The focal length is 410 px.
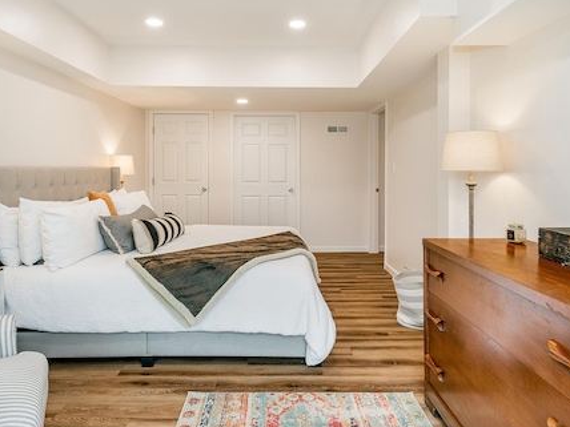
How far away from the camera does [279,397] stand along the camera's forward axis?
2224 millimetres

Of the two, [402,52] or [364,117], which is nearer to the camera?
[402,52]

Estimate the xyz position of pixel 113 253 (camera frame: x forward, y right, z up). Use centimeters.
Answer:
(292, -123, -29)

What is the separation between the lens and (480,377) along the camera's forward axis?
160 cm

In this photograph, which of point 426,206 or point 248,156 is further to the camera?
point 248,156

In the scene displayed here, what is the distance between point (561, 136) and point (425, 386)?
54.6 inches

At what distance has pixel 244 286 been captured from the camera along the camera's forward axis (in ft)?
8.25

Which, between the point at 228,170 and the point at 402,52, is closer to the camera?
the point at 402,52

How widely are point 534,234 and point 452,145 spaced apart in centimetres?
64

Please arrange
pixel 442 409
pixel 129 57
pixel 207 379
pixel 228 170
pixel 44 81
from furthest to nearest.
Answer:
1. pixel 228 170
2. pixel 129 57
3. pixel 44 81
4. pixel 207 379
5. pixel 442 409

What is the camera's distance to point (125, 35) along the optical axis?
3.88 metres

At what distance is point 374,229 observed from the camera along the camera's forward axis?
6.31 metres

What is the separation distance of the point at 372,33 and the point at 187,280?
2663 mm

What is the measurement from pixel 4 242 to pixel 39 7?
5.68 feet

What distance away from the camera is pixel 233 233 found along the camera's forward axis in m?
3.85

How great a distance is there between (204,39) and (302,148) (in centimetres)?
256

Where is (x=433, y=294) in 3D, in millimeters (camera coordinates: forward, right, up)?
(2073, 729, -401)

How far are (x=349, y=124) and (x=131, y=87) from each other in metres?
3.25

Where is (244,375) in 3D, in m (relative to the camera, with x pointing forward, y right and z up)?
(2.48, -0.25, -0.98)

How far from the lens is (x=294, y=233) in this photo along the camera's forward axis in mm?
3869

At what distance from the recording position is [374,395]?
2.24m

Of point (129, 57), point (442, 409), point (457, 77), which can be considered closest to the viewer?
point (442, 409)

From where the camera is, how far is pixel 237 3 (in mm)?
3194
